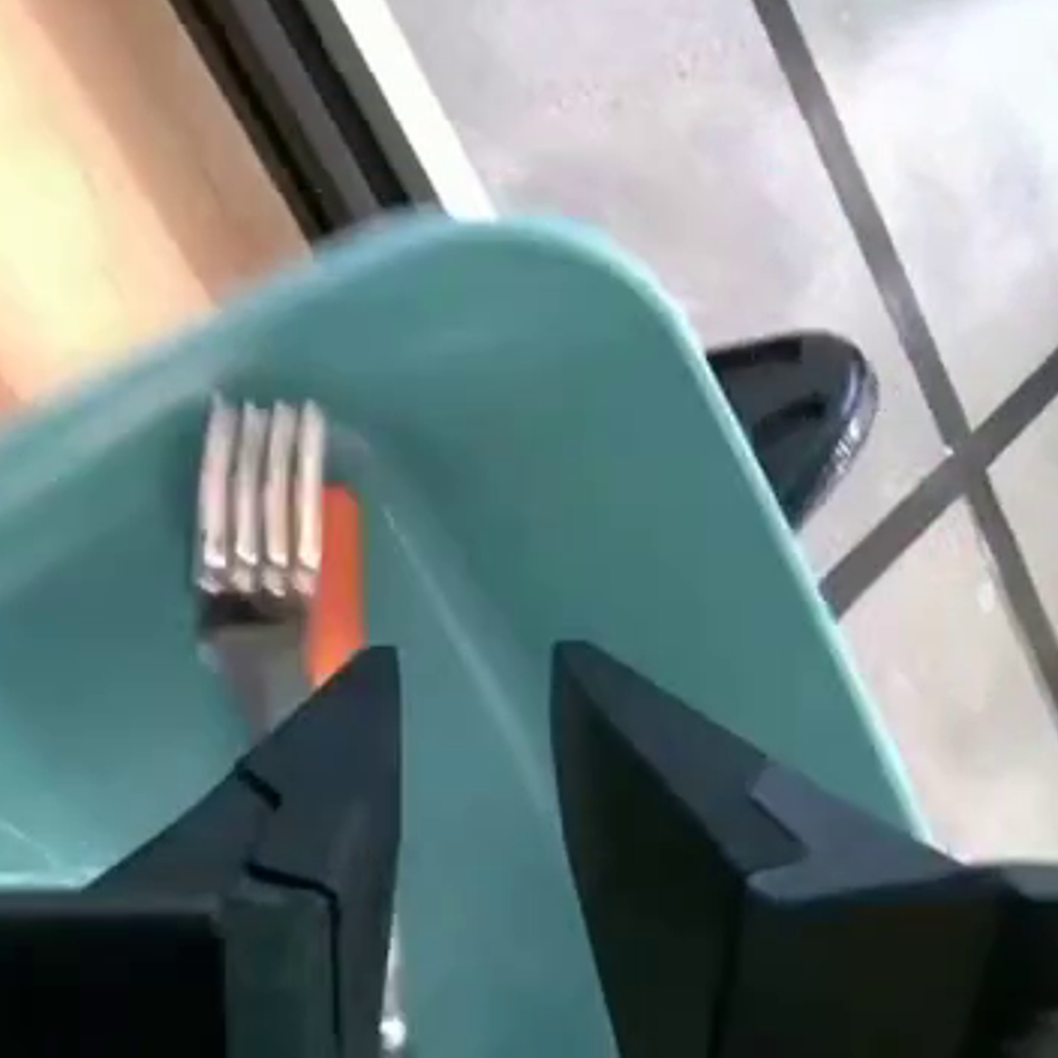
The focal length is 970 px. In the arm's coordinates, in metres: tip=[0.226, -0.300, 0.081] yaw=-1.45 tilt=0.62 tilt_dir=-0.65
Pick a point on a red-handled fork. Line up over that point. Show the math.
Red-handled fork: pixel (287, 548)
Going straight down, the gripper lands at: (274, 648)
Offset right in the image ≈ -0.001 m
Offset up in the image ≈ 0.017 m
Image right, in the arm's axes = (cos(yaw), sin(yaw)) = (cos(-1.45), sin(-1.45)) = (0.121, -0.993)
Image up, in the arm's axes = (-sin(yaw), cos(yaw)) = (0.993, 0.121)
Move = offset right · image right + offset up · image up = -0.001 · (0.121, -0.993) + 0.017 · (0.993, 0.121) = (0.017, 0.003) m
Goal = tip + move = (0.226, -0.300) + (0.017, 0.003) = (0.243, -0.297) m
Distance to move = √(0.017² + 0.003²) = 0.017 m
Already lined up (within 0.02 m)? 0.017 < 0.02, so yes
